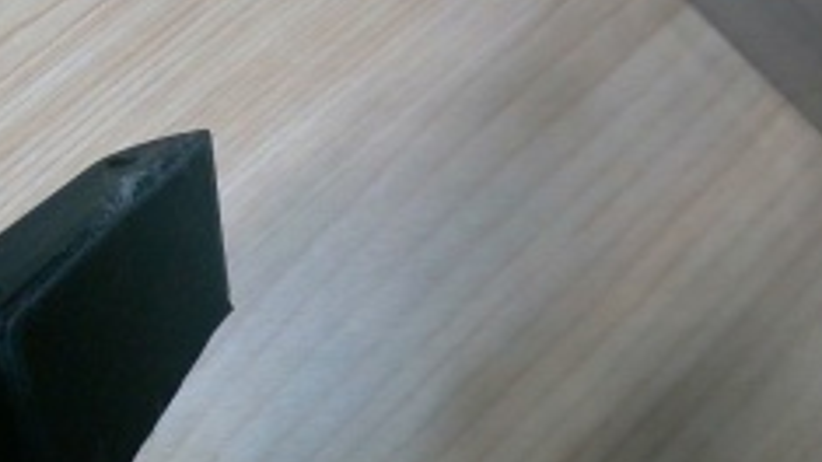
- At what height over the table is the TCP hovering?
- about 3.2 cm
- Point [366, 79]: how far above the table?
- about 0.0 cm
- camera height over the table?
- about 14.0 cm
